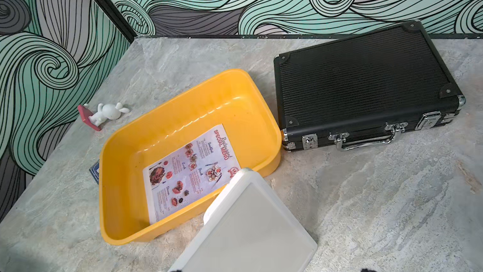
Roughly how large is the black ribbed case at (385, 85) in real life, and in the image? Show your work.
True size ~ 29.3 cm
Opposite edges: (278, 113), (448, 69)
Size in the image = sqrt((448 - 278)**2 + (113 - 69)**2) = 176 px
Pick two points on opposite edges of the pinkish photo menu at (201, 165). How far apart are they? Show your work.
True size ~ 20.8 cm
Opposite edges: (146, 199), (232, 148)
Size in the image = sqrt((232 - 146)**2 + (199 - 148)**2) = 100 px
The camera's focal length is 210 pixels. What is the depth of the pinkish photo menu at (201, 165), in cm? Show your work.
Distance from the camera = focal length * true size / size in the image = 210 * 20.8 / 100 = 43.7 cm
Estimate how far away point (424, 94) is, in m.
0.352
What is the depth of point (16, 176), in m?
0.579
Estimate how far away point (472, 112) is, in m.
0.384
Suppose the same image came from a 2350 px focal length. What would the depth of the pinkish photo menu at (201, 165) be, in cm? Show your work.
Distance from the camera = focal length * true size / size in the image = 2350 * 20.8 / 100 = 488.8 cm
